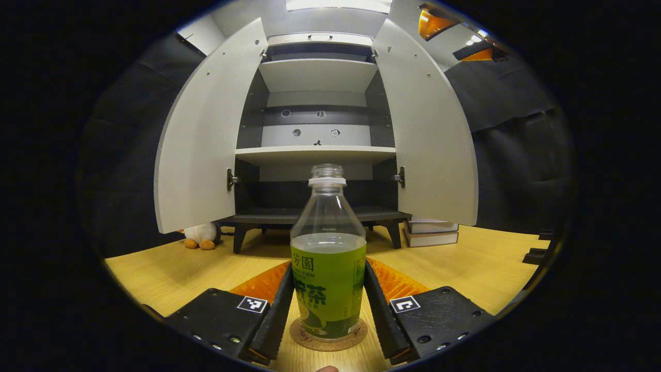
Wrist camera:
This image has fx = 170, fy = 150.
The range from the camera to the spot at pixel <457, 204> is 21.2 cm.
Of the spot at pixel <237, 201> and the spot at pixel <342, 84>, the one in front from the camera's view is the spot at pixel <237, 201>.
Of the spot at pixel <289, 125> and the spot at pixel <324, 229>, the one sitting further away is the spot at pixel <289, 125>.
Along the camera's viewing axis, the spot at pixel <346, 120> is 66.7 cm out.
